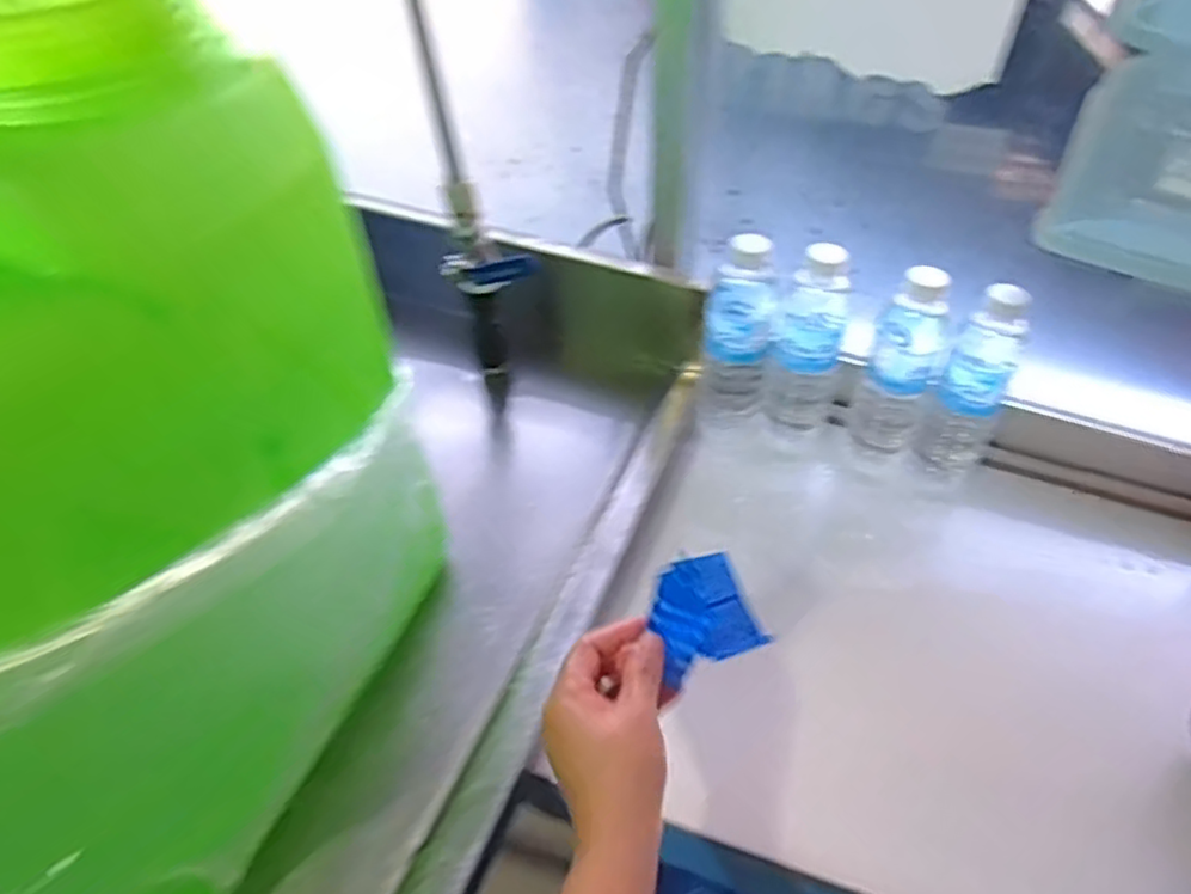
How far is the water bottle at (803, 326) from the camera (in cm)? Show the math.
Opposite edges: (829, 242), (793, 430)
Actual size ≈ 17.3 cm
Size in the image = √((829 − 793)² + (430 − 242)²) = 191 px
Focal length ≈ 800 px
Distance = focal length × actual size / size in the image = 800 × 17.3 / 191 = 72.5 cm
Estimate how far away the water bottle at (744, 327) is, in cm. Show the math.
Opposite edges: (754, 233), (721, 421)
Actual size ≈ 17.3 cm
Size in the image = √((754 − 721)² + (421 − 233)²) = 191 px
Distance = focal length × actual size / size in the image = 800 × 17.3 / 191 = 72.5 cm
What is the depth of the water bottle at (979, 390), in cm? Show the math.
Opposite edges: (1013, 284), (941, 471)
Actual size ≈ 17.4 cm
Size in the image = √((1013 − 941)² + (471 − 284)²) = 200 px
Distance = focal length × actual size / size in the image = 800 × 17.4 / 200 = 69.6 cm
